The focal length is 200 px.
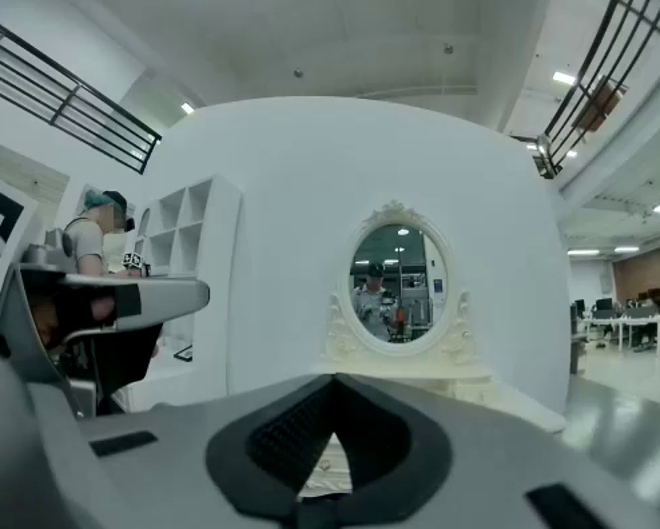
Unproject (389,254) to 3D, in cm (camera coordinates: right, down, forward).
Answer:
(28.3, -4.9, 94.0)

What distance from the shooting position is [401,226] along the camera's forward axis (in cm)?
95.4

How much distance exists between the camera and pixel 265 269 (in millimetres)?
1110

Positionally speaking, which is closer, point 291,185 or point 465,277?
point 465,277

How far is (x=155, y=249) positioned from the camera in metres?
1.246

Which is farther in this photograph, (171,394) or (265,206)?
(265,206)

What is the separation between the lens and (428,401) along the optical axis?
0.069 metres

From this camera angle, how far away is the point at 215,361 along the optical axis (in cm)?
97.5

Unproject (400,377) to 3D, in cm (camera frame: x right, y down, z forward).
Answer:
(26.2, 42.0, 66.7)

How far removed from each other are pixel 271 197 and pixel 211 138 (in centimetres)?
128.7

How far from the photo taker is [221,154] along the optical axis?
154.9 cm

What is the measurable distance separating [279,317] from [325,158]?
975 mm

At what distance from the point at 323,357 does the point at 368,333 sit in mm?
229

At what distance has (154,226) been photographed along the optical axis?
1.262 metres

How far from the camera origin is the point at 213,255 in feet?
3.507

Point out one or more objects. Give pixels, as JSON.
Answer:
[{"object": "mirror", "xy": [398, 286]}]

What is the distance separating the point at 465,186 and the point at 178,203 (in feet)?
6.181

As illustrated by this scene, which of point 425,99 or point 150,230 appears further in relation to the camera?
point 425,99
